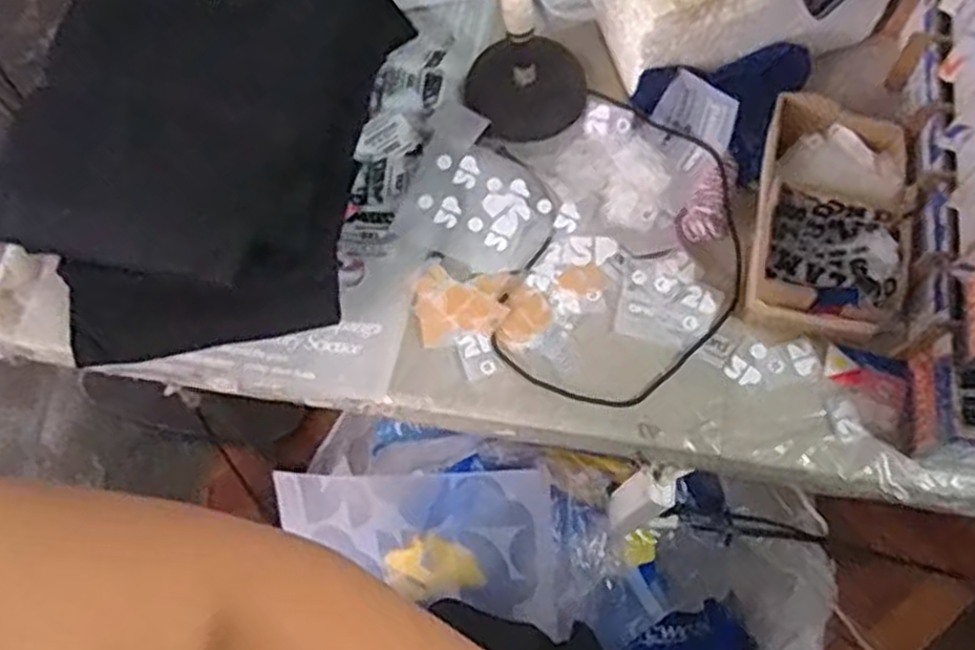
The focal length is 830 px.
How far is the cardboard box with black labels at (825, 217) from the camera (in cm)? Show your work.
Endpoints: (822, 95), (785, 336)
True size ≈ 19.3 cm
Size in pixels = √((822 − 785)² + (336 − 95)²) = 244 px
Depth = focal length × true size / size in pixels = 830 × 19.3 / 244 = 65.7 cm
